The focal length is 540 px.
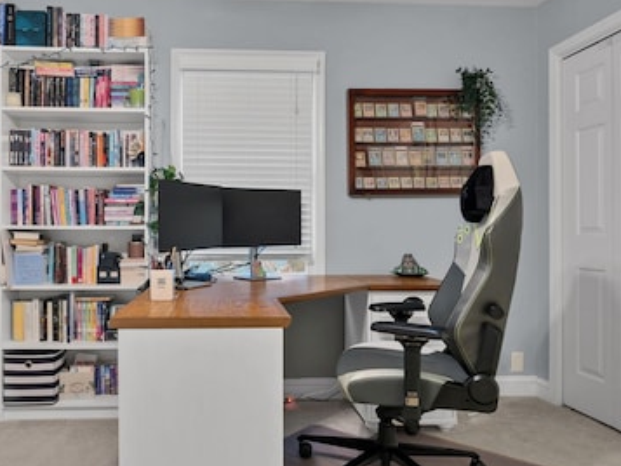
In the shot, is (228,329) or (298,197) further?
(298,197)

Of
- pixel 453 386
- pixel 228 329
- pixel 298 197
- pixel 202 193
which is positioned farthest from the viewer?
pixel 298 197

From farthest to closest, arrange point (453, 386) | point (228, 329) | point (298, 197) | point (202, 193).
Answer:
point (298, 197) → point (202, 193) → point (453, 386) → point (228, 329)

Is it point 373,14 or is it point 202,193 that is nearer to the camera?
point 202,193

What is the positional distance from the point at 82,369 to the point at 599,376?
2.91 metres

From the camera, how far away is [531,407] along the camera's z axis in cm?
351

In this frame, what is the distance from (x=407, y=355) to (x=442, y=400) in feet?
0.74

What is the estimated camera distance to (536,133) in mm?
3748

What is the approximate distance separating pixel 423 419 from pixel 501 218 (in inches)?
54.6

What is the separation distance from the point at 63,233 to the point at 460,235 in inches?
90.2

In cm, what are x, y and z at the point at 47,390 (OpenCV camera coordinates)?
(-150, 90, 290)

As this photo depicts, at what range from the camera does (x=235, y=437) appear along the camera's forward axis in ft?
5.75

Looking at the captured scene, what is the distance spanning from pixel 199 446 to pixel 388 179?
2.28 meters

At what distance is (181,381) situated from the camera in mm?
1713

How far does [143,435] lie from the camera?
170 cm

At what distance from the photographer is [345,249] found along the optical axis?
140 inches

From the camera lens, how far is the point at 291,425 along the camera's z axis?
2998 mm

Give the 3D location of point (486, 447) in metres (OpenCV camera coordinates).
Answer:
(0.83, 1.05, 2.82)

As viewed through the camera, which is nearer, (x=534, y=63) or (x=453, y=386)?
(x=453, y=386)

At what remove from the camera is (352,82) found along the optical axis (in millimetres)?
3535

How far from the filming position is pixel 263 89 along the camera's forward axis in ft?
11.2

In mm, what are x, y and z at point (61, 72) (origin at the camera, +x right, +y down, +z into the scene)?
(-1443, -935, 2914)

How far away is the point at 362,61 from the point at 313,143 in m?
0.62
